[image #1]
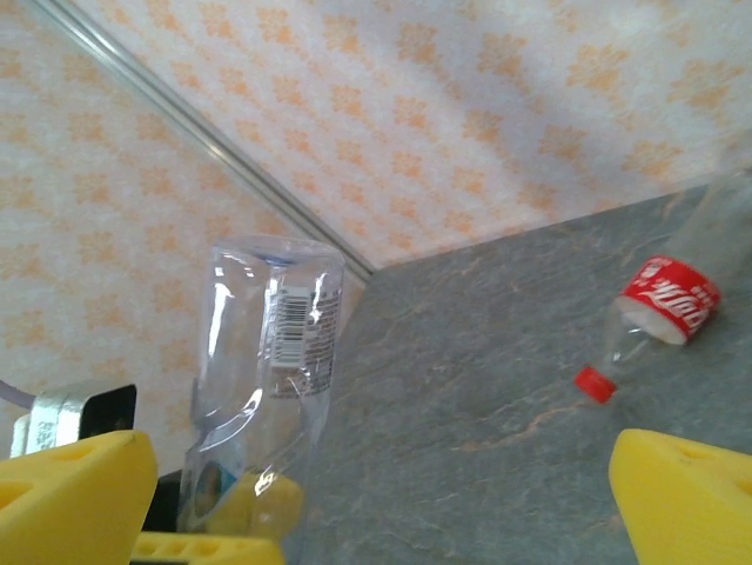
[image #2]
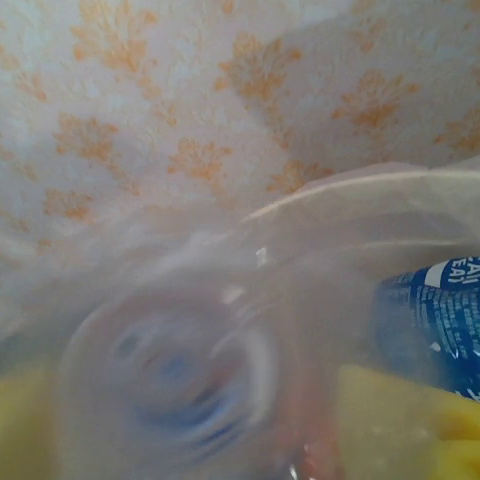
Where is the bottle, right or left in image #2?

Right.

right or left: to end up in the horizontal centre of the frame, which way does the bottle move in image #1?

Left.

